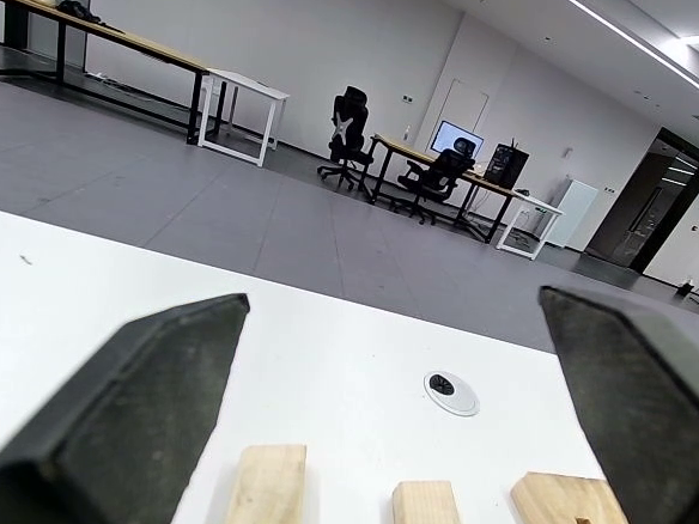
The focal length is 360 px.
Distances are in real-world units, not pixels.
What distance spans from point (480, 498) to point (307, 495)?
13.7 centimetres

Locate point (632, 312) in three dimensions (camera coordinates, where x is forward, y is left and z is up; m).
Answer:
(0.064, -0.053, -0.010)

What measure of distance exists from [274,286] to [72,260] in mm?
190

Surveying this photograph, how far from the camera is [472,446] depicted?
312mm

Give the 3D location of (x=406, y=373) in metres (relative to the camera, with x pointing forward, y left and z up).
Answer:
(0.377, -0.061, -0.120)

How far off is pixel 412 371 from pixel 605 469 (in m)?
0.329

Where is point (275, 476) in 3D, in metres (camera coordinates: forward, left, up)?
(0.206, 0.042, -0.124)

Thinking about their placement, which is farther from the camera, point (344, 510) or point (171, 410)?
point (344, 510)

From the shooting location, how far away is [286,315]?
1.313 feet

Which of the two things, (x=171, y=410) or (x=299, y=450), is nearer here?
(x=171, y=410)

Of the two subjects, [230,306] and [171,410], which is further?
[230,306]

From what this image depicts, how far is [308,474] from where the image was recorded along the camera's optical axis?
0.236 metres

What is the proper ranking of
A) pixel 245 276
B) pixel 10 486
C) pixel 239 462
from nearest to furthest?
pixel 10 486
pixel 239 462
pixel 245 276

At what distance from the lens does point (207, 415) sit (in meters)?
0.077

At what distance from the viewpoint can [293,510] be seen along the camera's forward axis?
7.54 inches

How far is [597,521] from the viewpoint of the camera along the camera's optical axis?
0.772 ft

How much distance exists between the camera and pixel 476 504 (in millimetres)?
255

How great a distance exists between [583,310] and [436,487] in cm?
21.8

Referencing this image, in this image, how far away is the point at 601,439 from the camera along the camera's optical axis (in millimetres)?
65

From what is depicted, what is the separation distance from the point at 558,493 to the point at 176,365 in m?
0.307

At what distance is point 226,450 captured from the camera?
0.234m

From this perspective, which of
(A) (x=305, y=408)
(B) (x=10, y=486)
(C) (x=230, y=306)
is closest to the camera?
(B) (x=10, y=486)

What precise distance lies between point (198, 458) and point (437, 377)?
353 mm
